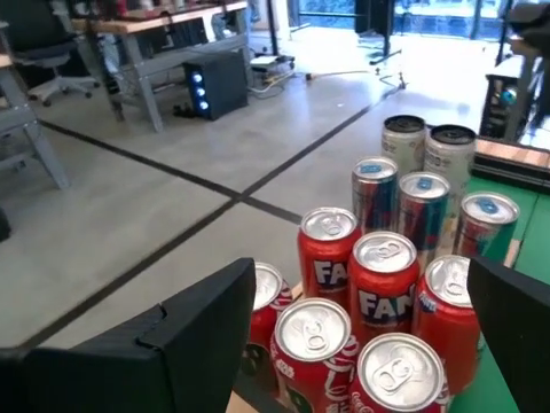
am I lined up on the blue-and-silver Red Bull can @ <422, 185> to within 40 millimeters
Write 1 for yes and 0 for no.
0
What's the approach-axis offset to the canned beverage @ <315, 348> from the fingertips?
105 millimeters
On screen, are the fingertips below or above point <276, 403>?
above
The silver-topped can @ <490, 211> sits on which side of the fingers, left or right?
right
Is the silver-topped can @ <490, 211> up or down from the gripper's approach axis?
down
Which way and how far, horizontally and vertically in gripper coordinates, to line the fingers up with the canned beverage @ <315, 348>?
left 19 millimeters, then down 116 millimeters
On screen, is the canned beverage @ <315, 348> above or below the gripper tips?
below
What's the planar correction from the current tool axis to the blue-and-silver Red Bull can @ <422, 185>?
right 89 millimeters, then down 55 millimeters
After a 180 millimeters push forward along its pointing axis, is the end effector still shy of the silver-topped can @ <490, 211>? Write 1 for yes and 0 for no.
1
